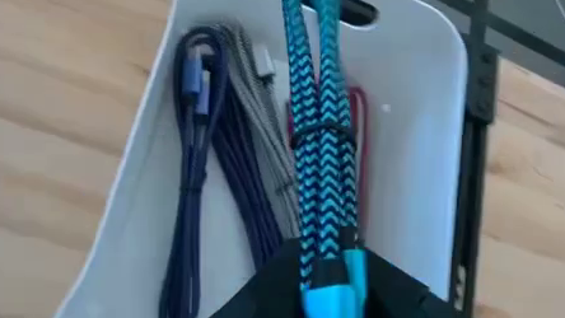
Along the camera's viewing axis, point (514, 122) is 33 centimeters out.
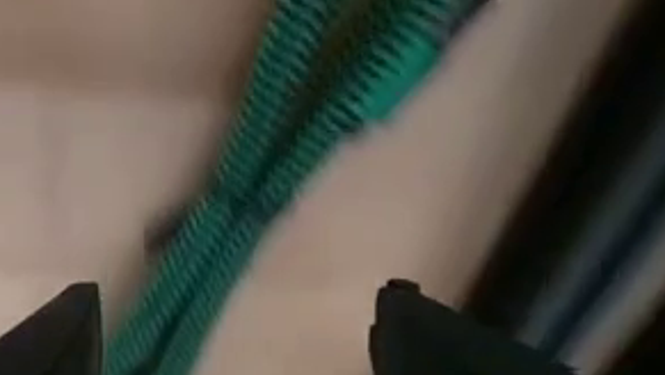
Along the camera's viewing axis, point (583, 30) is 14 centimeters out.
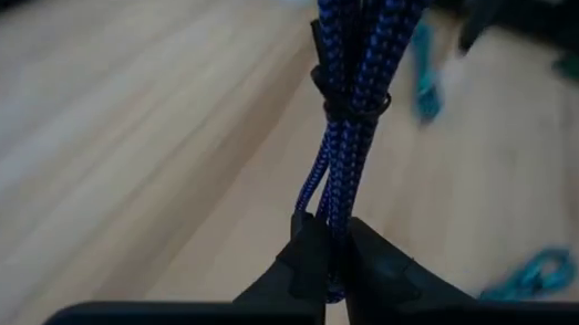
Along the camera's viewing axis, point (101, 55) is 33 centimeters out.
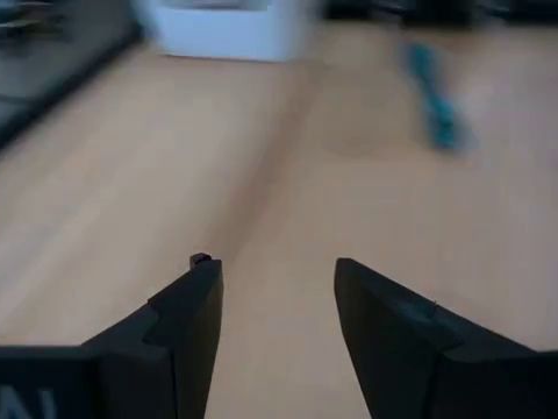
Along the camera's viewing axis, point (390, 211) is 27 centimeters out.
